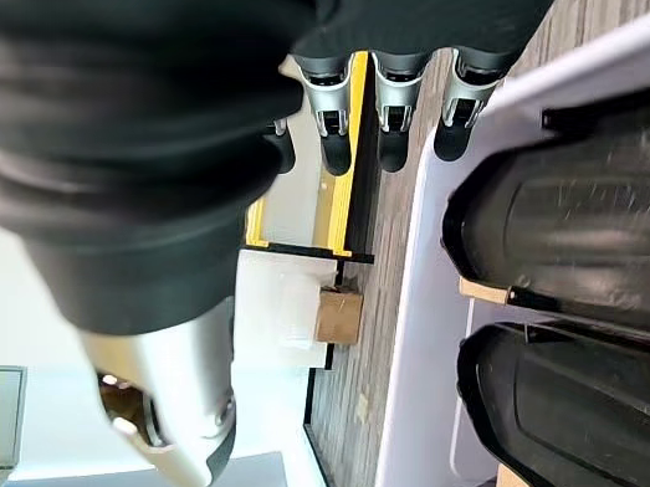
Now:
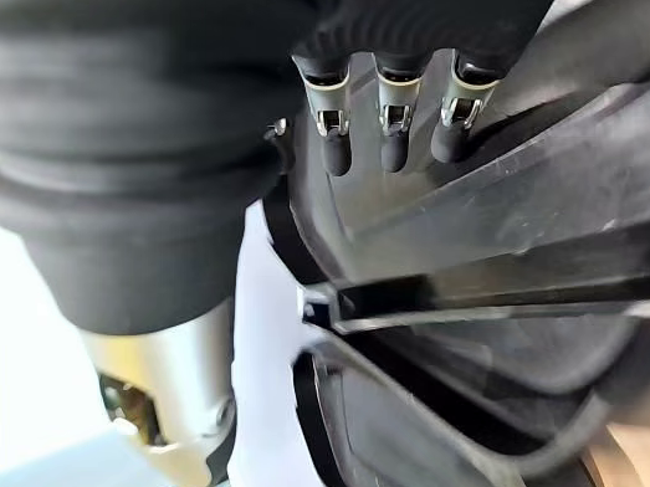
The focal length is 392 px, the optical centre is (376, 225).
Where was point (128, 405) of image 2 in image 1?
on the gripper
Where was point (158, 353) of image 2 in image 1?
on the gripper
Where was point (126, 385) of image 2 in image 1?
on the gripper
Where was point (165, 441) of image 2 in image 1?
on the gripper
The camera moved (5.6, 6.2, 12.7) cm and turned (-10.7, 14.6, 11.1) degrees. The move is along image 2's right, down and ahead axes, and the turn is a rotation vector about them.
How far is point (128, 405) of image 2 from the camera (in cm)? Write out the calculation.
Same point in image 1: it moves with the camera, so can't triangulate
Depth by eye ≈ 7.3 cm
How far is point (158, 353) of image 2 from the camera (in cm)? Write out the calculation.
Same point in image 1: it moves with the camera, so can't triangulate
Depth by eye ≈ 6.6 cm
